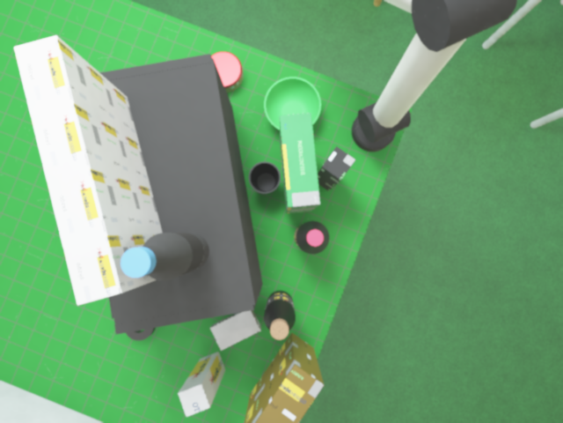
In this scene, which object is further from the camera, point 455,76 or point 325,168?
point 455,76

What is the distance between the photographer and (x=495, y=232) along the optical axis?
4.996ft

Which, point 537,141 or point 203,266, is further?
point 537,141

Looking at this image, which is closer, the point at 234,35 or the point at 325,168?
the point at 325,168

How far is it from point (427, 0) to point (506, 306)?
1.456m

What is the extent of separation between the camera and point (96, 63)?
2.891 ft

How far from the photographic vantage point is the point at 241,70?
0.847m

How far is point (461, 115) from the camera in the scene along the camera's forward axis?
1549 mm

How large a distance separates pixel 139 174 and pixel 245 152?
0.330m

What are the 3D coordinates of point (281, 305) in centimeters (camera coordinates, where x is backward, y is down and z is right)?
(-70.1, 17.3, -0.1)

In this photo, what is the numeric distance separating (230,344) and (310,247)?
293 mm

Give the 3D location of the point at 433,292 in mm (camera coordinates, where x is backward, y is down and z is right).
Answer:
(-1510, 321, 605)

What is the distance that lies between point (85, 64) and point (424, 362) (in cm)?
151.4

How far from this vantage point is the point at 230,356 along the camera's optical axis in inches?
33.22

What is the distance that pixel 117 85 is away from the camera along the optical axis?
62.7 cm

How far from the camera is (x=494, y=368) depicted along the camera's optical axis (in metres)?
1.493

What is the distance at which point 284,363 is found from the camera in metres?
0.716
